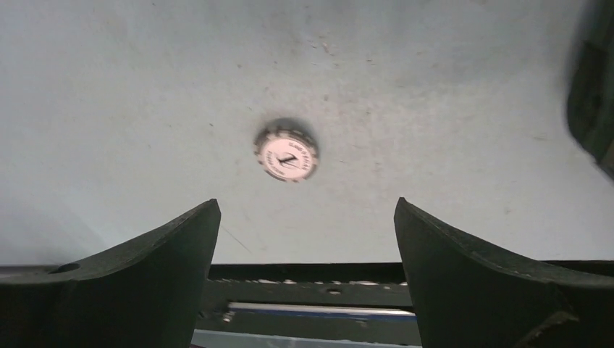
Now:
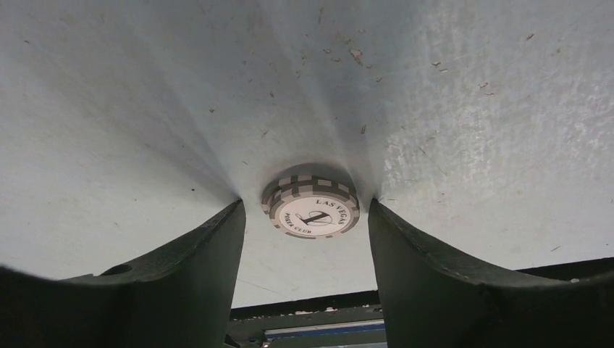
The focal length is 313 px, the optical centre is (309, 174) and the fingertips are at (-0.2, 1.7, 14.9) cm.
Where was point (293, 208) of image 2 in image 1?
[274, 147]
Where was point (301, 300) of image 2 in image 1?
[266, 265]
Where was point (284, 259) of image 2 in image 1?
[260, 208]
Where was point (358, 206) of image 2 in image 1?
[318, 156]
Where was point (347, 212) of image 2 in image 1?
[309, 159]
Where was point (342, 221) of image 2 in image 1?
[305, 167]
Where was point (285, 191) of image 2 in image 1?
[271, 133]
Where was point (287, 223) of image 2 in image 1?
[267, 161]
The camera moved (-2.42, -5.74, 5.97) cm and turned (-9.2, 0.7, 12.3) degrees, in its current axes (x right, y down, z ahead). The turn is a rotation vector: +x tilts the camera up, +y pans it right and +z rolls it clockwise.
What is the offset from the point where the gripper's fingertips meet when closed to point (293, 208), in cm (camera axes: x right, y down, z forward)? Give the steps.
Match in image 1: (274, 147)
Lens distortion: small
Corrected for the turn = (274, 147) rotated by (9.2, -0.7, -12.3) degrees = (259, 104)
Parallax in y = 104 - 208 = -104 px
Pixels from centre = 104 - 174 = -70 px
Depth = (focal length · move down - pixels from centre · move ahead) / parallax = (313 · (-5.74) - (-70) · 5.97) / (-104) = (-1796.62 - (-417.9)) / (-104) = -1378.72 / (-104) = 13.3 cm
Right of the camera = (x - centre x) · depth / focal length = (293 - 309) · 13.3 / 313 = -0.7 cm
Down from the camera = (y - centre y) · depth / focal length = (208 - 174) · 13.3 / 313 = 1.4 cm
Offset = (right, down, depth) - fingertips = (-0.7, 1.4, 13.3) - (-0.2, 1.7, 14.9) = (-0.5, -0.3, -1.6) cm
Is that point where the fingertips would close? maybe
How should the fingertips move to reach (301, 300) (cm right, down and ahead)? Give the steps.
Match in image 1: (266, 265)
Lens distortion: small
Corrected for the turn = (266, 265) rotated by (9.2, -0.7, -12.3) degrees = (278, 220)
Parallax in y = 220 - 300 = -80 px
Pixels from centre = 220 - 174 = 46 px
Depth = (focal length · move down - pixels from centre · move ahead) / parallax = (313 · (-5.74) - 46 · 5.97) / (-80) = (-1796.62 - 274.62) / (-80) = -2071.24 / (-80) = 25.9 cm
Right of the camera = (x - centre x) · depth / focal length = (301 - 309) · 25.9 / 313 = -0.7 cm
Down from the camera = (y - centre y) · depth / focal length = (300 - 174) · 25.9 / 313 = 10.4 cm
Offset = (right, down, depth) - fingertips = (-0.7, 10.4, 25.9) - (-0.2, 1.7, 14.9) = (-0.5, 8.7, 11.0) cm
Is that point where the fingertips would close? no
